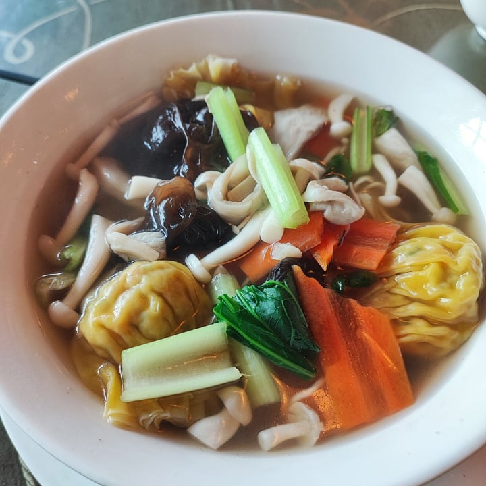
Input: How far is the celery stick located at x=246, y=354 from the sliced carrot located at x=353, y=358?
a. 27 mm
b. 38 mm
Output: b
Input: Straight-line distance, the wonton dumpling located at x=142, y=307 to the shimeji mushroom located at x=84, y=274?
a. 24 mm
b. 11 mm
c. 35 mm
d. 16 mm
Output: c
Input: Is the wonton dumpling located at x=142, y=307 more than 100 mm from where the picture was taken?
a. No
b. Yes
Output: b
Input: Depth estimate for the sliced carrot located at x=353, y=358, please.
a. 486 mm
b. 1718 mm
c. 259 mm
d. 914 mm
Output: c
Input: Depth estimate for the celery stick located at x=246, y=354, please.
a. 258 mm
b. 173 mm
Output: a
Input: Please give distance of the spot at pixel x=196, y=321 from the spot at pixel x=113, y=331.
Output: 30 mm
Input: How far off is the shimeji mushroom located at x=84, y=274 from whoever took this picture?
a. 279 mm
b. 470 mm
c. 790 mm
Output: a
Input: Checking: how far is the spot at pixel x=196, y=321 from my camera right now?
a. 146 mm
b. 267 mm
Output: b
